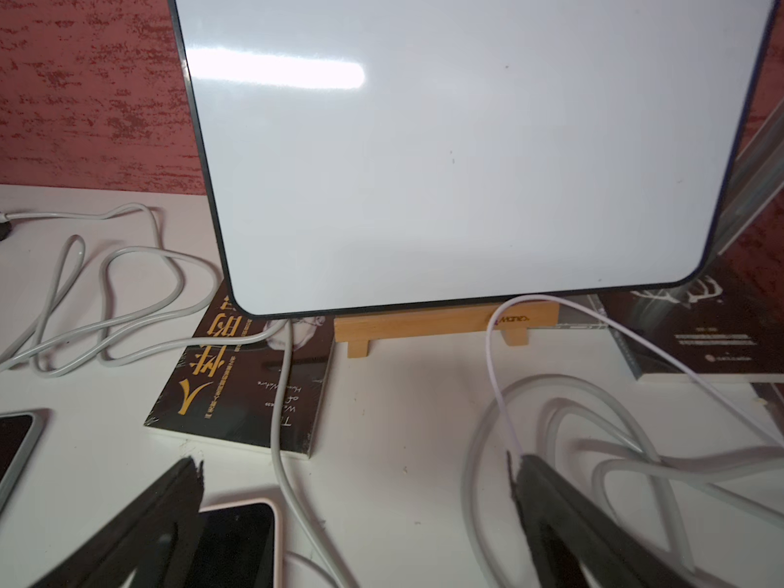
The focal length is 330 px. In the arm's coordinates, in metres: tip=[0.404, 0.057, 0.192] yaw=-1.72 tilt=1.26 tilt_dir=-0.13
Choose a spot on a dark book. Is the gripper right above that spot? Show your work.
Dark book: at (216, 399)
Going straight down, the gripper lands at: (374, 572)
Gap right in the image ~ -0.134 m
Gap up in the image ~ 0.109 m
Image right, in the arm's axes = (cos(yaw), sin(yaw)) = (cos(-1.72), sin(-1.72)) = (-0.149, -0.989)
Image up, in the arm's axes = (-sin(yaw), cos(yaw)) = (0.989, -0.149)
Move = gap right * image right + gap up * image up = -0.134 * (-0.149, -0.989) + 0.109 * (0.989, -0.149) = (0.128, 0.116) m
Target = tip + move = (0.404, 0.057) + (0.128, 0.116) = (0.532, 0.173) m
Length of the move = sqrt(0.128**2 + 0.116**2) = 0.173 m
Lined up (within 0.02 m)? 0.173 >= 0.02, so no
